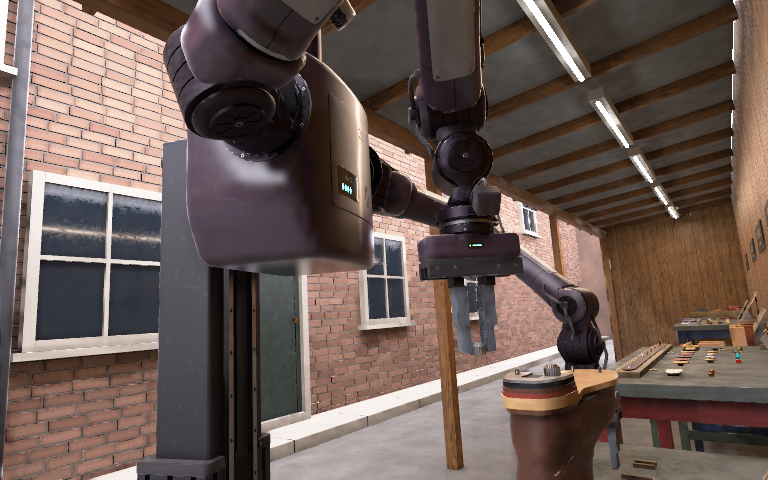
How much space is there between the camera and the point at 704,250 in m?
7.955

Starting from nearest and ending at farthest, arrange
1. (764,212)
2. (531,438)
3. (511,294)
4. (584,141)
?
(531,438)
(764,212)
(584,141)
(511,294)

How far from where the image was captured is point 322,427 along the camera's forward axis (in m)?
4.376

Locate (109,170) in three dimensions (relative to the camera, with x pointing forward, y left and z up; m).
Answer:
(3.632, 2.119, 0.537)

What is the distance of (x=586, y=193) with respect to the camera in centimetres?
604.2

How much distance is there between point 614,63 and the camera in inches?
116.68

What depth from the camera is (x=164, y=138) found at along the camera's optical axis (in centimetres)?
404.4

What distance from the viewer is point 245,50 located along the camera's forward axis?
425mm

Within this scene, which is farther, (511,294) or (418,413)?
(511,294)

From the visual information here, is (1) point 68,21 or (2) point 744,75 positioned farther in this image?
(1) point 68,21

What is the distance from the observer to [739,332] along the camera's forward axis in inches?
88.00

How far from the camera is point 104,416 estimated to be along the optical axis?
3.364 meters

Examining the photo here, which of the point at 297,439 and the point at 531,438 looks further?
the point at 297,439

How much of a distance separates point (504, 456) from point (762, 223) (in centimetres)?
248.2

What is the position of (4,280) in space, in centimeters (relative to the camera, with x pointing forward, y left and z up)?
(291.9, 235.5, -25.1)

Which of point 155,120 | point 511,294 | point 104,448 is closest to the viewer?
point 104,448

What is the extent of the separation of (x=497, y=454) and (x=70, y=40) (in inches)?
177.49

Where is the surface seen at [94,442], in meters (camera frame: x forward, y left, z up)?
(3.288, 2.024, -1.415)

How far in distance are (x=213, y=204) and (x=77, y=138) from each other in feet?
11.904

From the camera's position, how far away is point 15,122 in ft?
10.118

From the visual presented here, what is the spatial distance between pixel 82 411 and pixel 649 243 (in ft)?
28.447

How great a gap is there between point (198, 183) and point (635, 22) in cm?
292.4

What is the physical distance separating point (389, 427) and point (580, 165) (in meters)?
3.401
